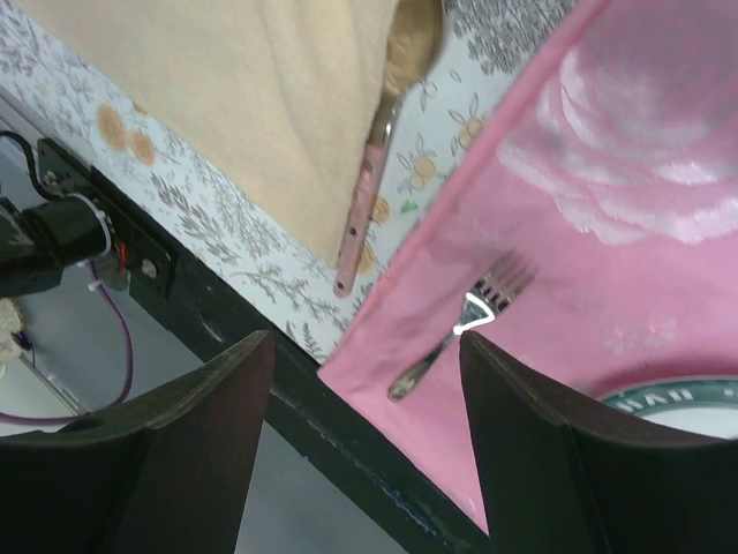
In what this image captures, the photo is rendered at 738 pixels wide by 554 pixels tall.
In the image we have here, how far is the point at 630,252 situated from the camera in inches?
8.48

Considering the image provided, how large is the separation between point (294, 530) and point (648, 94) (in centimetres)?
56.4

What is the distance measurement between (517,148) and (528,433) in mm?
168

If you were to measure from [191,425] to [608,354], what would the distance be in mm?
226

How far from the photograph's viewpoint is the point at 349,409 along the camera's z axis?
39.4 cm

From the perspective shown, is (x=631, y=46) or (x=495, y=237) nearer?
(x=631, y=46)

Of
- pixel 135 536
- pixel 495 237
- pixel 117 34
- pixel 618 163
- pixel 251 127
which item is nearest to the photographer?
pixel 135 536

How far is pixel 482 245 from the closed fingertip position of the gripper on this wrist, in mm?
125

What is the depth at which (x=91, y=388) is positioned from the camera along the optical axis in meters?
0.705

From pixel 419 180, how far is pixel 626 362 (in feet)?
0.492

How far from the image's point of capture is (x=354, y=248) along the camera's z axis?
300mm

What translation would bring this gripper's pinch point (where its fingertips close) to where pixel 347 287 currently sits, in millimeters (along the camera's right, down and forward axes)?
(-14, -15, 169)

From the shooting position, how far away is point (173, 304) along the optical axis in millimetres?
466

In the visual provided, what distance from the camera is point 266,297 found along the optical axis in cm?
38.1

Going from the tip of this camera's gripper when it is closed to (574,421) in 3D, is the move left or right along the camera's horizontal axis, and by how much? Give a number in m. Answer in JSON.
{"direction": "right", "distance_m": 0.036}

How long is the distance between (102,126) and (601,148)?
1.318ft

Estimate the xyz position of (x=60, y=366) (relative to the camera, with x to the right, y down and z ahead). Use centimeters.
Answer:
(-50.8, 13.9, 73.7)

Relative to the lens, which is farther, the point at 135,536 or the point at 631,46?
the point at 631,46

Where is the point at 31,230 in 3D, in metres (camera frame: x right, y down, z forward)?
(-0.290, -0.044, 0.384)

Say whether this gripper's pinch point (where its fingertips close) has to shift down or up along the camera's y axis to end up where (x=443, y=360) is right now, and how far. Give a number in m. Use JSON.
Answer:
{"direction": "down", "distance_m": 0.034}

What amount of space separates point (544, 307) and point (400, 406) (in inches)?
5.76

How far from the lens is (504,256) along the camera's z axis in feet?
0.813

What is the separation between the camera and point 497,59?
21.5 cm

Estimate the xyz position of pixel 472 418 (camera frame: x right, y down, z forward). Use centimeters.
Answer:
(3.0, 3.9, 13.1)

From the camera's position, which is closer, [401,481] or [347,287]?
[347,287]

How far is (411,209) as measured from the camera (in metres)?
0.275

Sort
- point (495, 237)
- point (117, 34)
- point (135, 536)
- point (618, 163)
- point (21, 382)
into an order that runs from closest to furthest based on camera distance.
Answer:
point (135, 536)
point (618, 163)
point (495, 237)
point (117, 34)
point (21, 382)
